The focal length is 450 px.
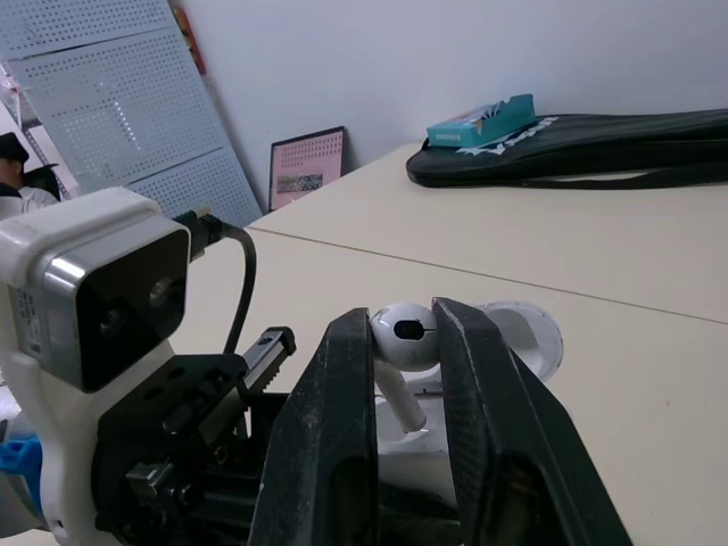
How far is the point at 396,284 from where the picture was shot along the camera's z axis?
1.268 feet

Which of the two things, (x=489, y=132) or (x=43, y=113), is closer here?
(x=489, y=132)

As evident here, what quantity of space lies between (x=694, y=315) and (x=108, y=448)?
0.974 feet

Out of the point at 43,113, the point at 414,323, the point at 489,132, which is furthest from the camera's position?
the point at 43,113

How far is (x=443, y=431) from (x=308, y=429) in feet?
0.19

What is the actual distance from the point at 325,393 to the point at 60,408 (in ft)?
0.30

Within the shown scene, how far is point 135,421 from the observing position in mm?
124

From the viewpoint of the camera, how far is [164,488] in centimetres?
11.5

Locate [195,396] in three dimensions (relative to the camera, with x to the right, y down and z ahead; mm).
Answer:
(-52, 37, 135)

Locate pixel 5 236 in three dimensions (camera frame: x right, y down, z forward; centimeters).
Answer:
(-8.1, -0.9, 9.8)

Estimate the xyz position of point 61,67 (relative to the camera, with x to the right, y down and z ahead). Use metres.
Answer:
(-0.704, -0.478, 1.019)

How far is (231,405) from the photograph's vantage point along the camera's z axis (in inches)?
5.44

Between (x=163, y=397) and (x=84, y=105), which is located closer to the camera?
(x=163, y=397)

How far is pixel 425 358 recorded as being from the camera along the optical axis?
3.65 inches

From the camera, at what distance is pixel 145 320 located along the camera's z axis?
121 millimetres

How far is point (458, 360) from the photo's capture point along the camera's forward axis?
0.08m

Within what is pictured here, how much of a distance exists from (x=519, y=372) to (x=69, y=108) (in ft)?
4.19

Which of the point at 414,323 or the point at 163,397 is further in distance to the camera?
the point at 163,397

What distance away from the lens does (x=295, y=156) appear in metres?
1.12

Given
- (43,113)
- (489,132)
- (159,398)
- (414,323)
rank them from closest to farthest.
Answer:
(414,323)
(159,398)
(489,132)
(43,113)

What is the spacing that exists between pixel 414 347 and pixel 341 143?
0.97 m

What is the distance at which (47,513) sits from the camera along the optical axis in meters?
0.12

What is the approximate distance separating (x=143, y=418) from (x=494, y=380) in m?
0.10
